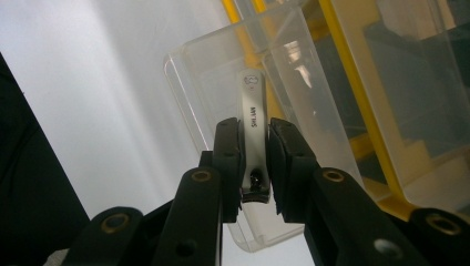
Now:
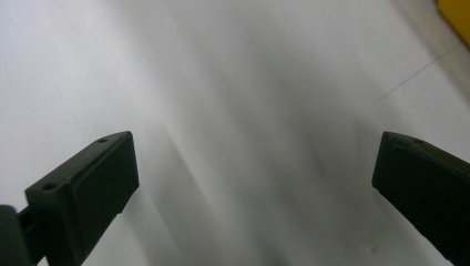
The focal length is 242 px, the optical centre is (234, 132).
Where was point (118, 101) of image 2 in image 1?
[118, 95]
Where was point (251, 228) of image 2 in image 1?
[161, 147]
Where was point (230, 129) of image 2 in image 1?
[158, 112]
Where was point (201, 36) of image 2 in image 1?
[152, 73]
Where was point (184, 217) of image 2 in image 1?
[138, 140]
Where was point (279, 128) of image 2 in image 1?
[177, 114]
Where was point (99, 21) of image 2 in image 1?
[112, 61]
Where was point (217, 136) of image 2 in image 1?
[153, 114]
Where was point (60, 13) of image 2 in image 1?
[97, 56]
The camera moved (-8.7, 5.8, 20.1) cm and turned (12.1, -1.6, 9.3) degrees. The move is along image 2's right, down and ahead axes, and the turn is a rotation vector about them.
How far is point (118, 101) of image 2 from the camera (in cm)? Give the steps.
Same point in image 1: (118, 95)
Lens distortion: small
Corrected for the turn = (118, 95) rotated by (-12.1, 1.6, -9.3) degrees = (126, 165)
Disparity in y = 165 - 101 = 64 px
Pixels from centre = 165 - 132 = 33 px
Depth = (focal length * move down - pixels from centre * move ahead) / disparity = (242 * 5.8 - 33 * 20.1) / 64 = (1403.6 - 663.3) / 64 = 740.3 / 64 = 11.6 cm
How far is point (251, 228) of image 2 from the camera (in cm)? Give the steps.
Same point in image 1: (161, 147)
Lens distortion: small
Corrected for the turn = (161, 147) rotated by (-12.1, 1.6, -9.3) degrees = (173, 211)
Disparity in x = 173 - 251 = -78 px
Pixels from centre = 173 - 234 = -61 px
Depth = (focal length * move right - pixels from centre * move ahead) / disparity = (242 * (-8.7) - (-61) * 20.1) / (-78) = (-2105.4 - (-1226.1)) / (-78) = -879.3 / (-78) = 11.3 cm
